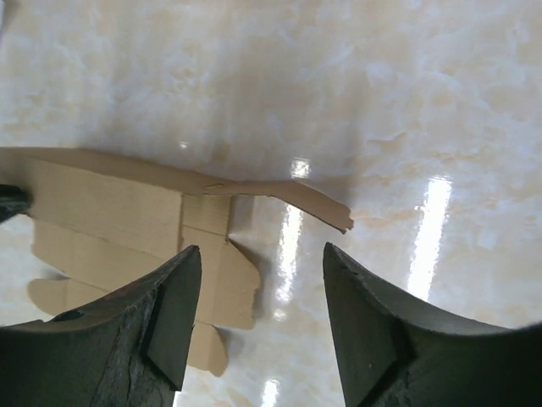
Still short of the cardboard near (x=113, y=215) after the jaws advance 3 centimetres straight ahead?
Yes.

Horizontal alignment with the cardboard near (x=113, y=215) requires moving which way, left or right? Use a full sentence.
Aligning the TCP with the cardboard near (x=113, y=215) requires a shift to the left.

